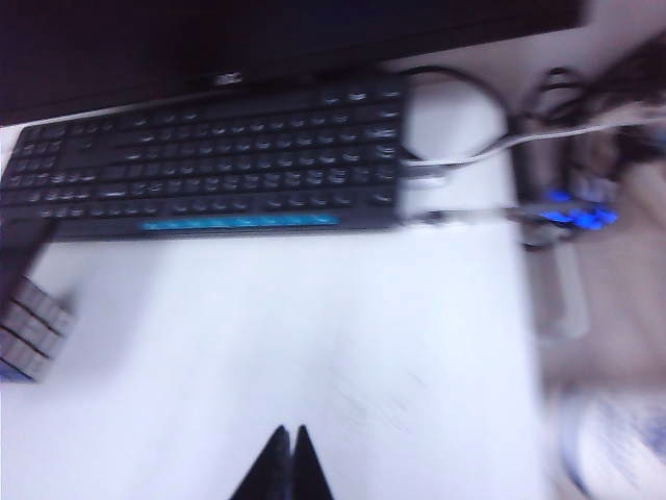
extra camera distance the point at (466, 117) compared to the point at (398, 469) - 17 centimeters
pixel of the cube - (26, 326)
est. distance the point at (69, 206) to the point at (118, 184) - 5 centimeters
